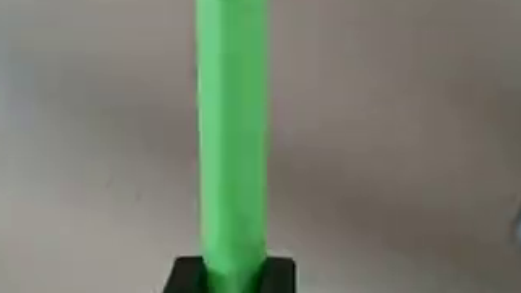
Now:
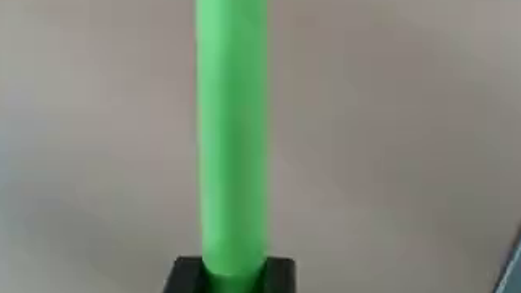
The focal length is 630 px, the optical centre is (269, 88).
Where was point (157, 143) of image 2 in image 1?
out of view
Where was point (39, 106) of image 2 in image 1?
out of view
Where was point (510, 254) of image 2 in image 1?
out of view
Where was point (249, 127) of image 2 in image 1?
moved
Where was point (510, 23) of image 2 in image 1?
out of view
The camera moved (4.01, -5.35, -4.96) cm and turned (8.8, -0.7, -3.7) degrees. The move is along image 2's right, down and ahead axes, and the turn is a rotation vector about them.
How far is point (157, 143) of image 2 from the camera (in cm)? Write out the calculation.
Same point in image 1: out of view, so can't triangulate
Depth ≈ 55.0 cm
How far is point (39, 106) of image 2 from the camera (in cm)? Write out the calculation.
Same point in image 1: out of view, so can't triangulate
Depth ≈ 56.9 cm
